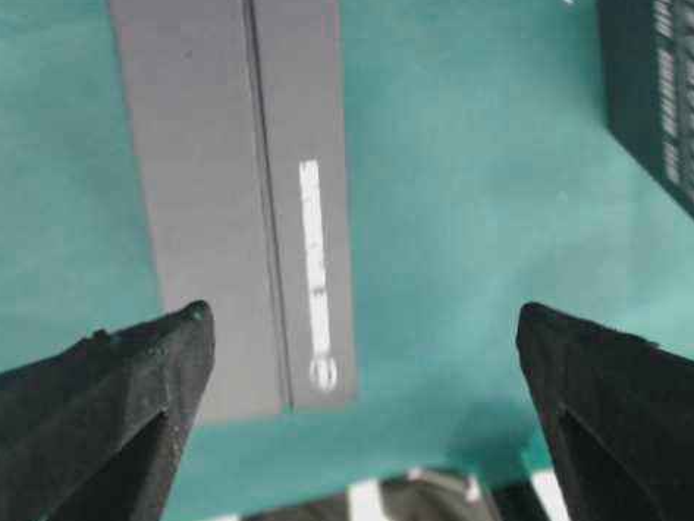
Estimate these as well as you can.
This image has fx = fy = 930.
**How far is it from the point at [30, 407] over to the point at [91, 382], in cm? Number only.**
1

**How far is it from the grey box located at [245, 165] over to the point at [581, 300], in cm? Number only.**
21

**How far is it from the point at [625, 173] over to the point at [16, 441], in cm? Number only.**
32

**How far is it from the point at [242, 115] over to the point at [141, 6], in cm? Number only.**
3

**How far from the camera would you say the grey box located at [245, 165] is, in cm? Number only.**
23

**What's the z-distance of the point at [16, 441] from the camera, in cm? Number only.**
10

